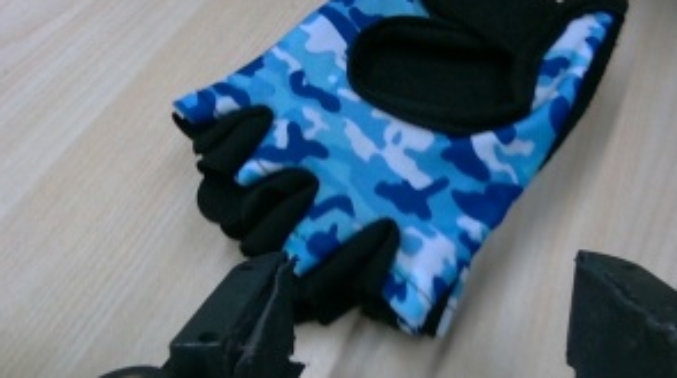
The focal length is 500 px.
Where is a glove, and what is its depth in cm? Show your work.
Position in the image: (377, 138)
Edge pixels: (276, 43), (518, 194)
Size in pixels = √((518 − 276)² + (194 − 43)²) = 285 px
Real size ≈ 7.9 cm
Depth = focal length × real size ÷ size in pixels = 500 × 7.9 ÷ 285 = 13.9 cm
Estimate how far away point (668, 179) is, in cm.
15.3
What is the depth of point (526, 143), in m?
0.122
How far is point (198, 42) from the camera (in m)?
0.186
